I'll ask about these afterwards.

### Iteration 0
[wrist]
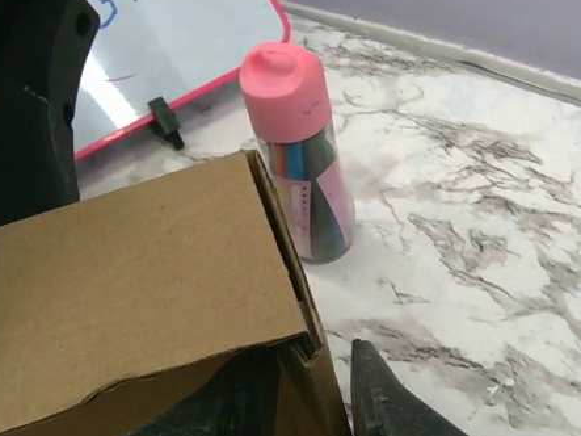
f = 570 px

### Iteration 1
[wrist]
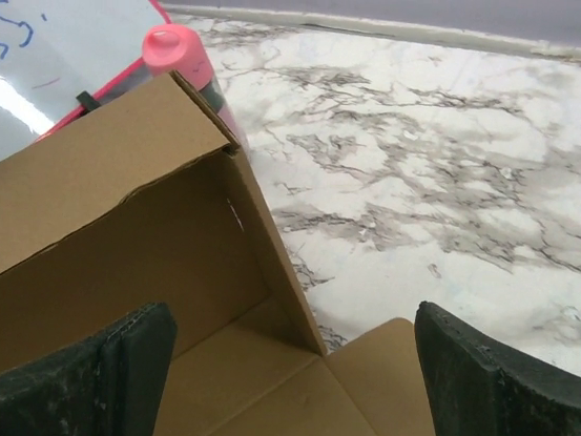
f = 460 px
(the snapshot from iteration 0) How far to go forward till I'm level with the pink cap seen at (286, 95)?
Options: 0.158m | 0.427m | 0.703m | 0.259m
0.158m

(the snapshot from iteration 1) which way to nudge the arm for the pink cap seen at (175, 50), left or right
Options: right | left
left


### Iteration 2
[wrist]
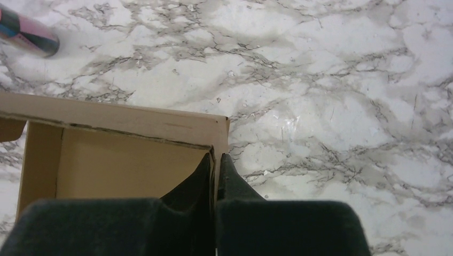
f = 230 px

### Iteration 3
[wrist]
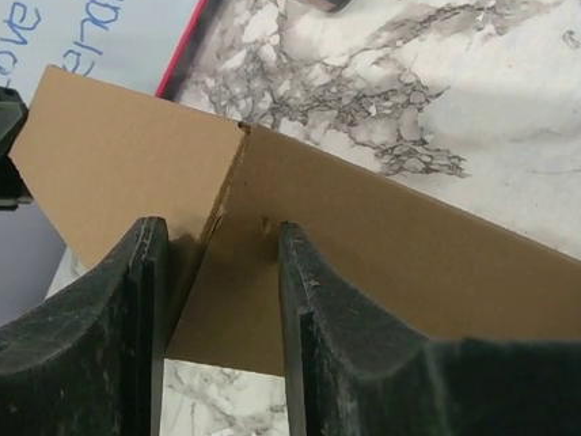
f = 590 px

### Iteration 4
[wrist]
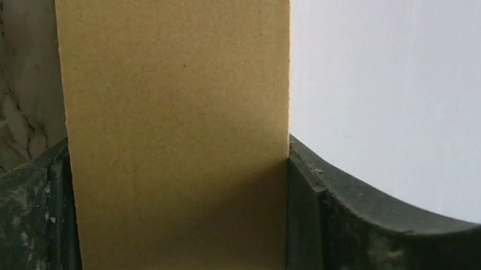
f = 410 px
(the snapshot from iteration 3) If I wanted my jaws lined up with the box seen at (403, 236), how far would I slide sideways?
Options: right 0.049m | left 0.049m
right 0.049m

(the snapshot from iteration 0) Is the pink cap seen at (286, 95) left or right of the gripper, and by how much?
Left 0.016m

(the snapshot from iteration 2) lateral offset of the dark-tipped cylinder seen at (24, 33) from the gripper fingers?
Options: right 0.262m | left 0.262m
left 0.262m

